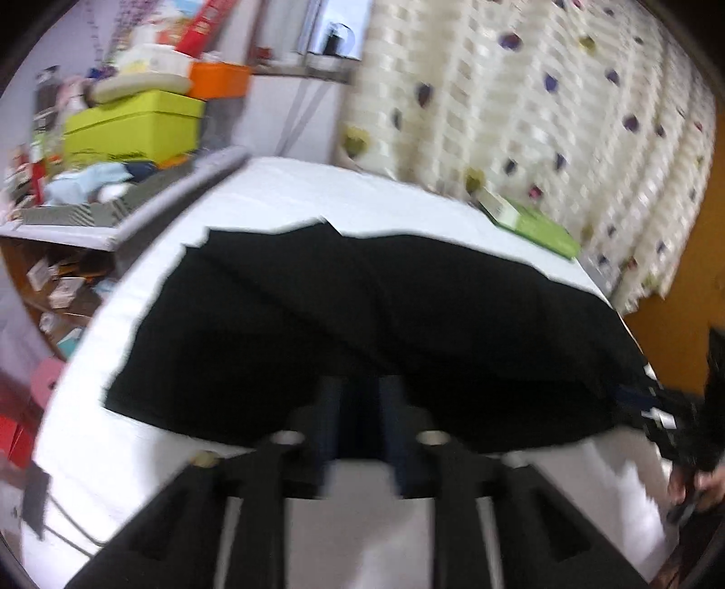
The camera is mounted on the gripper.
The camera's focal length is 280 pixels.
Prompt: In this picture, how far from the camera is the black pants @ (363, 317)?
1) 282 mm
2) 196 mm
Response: 2) 196 mm

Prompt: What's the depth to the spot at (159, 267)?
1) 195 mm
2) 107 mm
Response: 1) 195 mm

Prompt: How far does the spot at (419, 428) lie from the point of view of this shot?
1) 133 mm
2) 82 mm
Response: 2) 82 mm

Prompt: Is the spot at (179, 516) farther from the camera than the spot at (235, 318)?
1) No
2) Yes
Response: 1) No

